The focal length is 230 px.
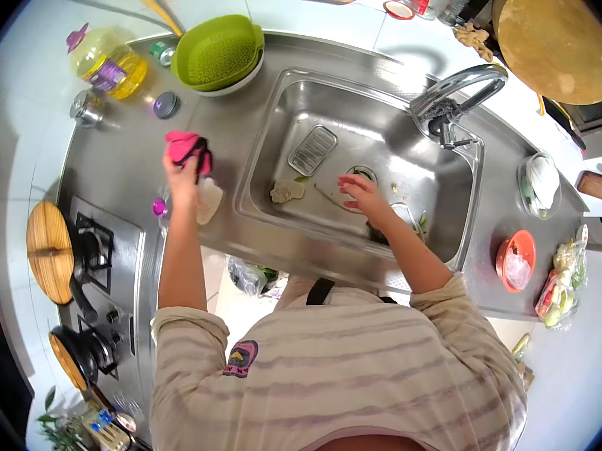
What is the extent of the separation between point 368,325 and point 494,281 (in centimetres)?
56.1

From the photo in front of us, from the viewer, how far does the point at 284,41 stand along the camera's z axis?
0.54 m

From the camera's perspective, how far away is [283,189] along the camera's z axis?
722mm

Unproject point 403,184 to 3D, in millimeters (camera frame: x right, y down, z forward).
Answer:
(346, -140, 723)

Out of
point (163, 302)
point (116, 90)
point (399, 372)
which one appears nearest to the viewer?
point (399, 372)

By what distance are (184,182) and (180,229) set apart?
0.09 metres

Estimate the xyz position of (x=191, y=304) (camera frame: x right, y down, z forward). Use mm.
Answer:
(-184, 131, 341)

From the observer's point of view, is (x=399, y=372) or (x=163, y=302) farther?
(x=163, y=302)

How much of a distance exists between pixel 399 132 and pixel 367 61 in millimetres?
244

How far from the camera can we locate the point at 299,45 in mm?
529

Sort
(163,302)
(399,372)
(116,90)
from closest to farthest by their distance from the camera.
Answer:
(399,372), (163,302), (116,90)

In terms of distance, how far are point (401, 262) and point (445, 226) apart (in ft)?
1.18

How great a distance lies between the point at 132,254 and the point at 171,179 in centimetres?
31.7

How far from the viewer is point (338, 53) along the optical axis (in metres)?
0.51

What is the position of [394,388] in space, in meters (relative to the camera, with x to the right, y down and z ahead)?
(0.086, 0.152, 0.163)

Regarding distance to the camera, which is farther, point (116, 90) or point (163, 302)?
point (116, 90)

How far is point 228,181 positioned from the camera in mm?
632

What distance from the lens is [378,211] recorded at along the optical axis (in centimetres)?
40.9

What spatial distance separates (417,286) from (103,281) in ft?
2.91

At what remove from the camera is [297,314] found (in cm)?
28.8

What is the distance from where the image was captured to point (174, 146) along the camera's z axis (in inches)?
15.65

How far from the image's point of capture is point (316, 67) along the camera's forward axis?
20.77 inches
